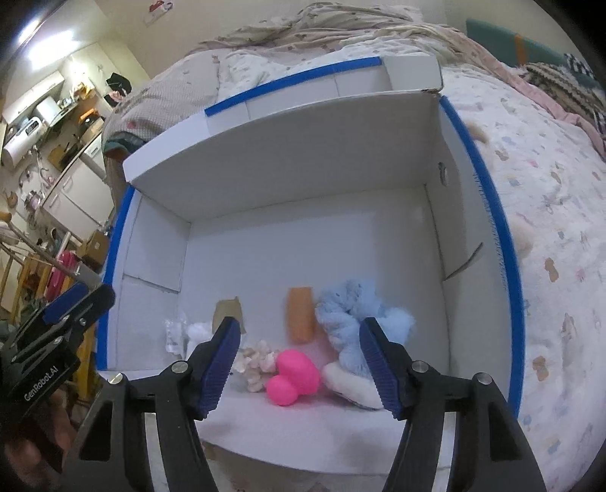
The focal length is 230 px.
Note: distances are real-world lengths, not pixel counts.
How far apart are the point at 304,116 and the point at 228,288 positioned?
20.0 centimetres

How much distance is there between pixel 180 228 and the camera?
30.2cm

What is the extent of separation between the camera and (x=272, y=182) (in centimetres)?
23.7

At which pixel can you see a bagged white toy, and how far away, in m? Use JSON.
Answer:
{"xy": [197, 331], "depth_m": 0.229}

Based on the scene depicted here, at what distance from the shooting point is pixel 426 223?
20.9 centimetres

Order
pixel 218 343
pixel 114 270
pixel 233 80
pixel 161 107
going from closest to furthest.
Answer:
pixel 218 343 < pixel 114 270 < pixel 161 107 < pixel 233 80

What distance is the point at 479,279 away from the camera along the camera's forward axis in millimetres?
117

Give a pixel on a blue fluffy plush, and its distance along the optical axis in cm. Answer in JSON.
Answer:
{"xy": [356, 314], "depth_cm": 17.9}

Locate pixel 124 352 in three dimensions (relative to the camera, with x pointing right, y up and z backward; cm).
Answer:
(-19.5, -9.9, -18.8)

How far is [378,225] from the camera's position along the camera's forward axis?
0.744ft

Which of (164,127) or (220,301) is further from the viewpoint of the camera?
(164,127)

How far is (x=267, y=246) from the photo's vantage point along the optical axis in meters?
0.263

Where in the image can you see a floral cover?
(549, 212)

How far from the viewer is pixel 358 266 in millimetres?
221

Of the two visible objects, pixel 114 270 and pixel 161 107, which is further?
pixel 161 107

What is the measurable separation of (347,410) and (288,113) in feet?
0.776

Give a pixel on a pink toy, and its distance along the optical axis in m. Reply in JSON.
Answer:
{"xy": [294, 375], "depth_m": 0.164}

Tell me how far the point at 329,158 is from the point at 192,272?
226mm

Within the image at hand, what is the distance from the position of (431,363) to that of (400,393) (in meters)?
0.145

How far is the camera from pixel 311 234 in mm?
249

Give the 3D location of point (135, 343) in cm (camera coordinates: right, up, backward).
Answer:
(-19.1, -9.2, -20.6)
